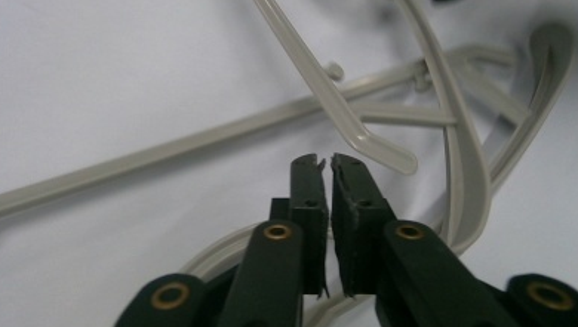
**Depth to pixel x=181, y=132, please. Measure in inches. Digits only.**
6.8

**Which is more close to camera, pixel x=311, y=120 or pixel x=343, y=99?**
pixel x=343, y=99

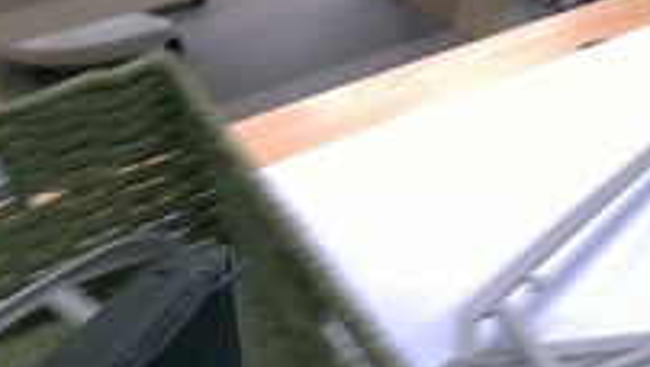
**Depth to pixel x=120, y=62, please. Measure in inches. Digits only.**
74.9

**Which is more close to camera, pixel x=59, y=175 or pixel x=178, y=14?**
pixel x=59, y=175

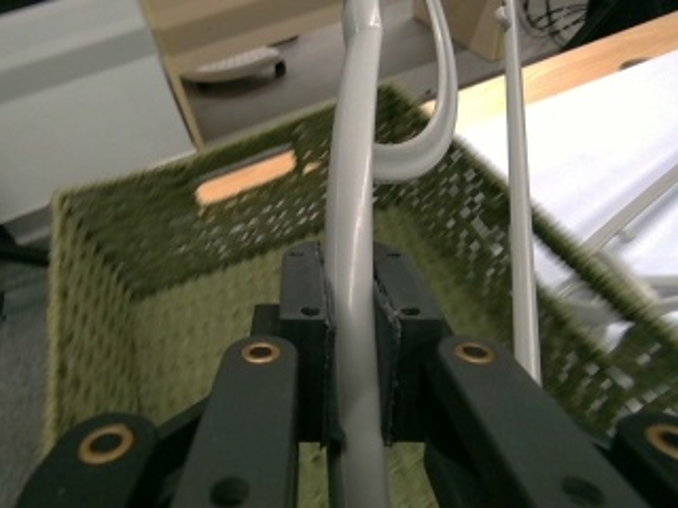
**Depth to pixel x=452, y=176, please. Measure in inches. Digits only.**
12.2

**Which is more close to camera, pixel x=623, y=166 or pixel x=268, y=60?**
pixel x=623, y=166

